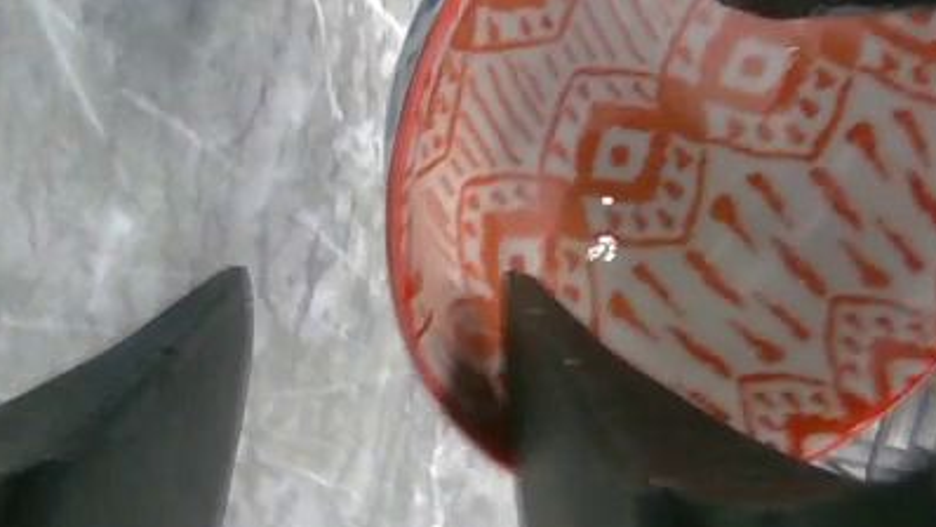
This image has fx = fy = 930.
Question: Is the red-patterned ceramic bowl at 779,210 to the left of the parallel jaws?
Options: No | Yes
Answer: No

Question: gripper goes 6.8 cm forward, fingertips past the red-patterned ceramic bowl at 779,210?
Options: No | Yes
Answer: Yes

